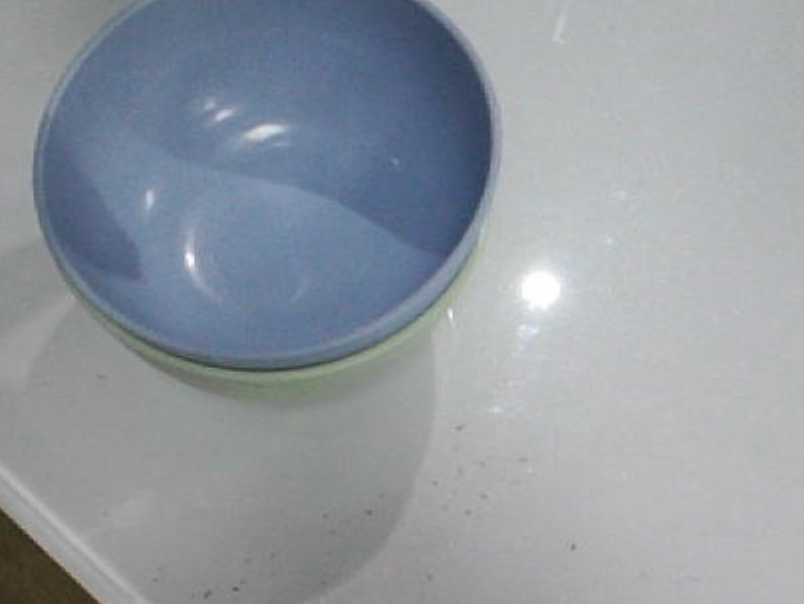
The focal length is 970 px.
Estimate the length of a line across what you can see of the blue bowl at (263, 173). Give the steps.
Actual size: about 13.2 cm
Edges: (34, 175), (491, 175)
Size in pixels = 491 - 34 = 457 px
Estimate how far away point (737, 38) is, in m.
0.39
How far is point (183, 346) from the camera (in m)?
0.26
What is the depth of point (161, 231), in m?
0.33
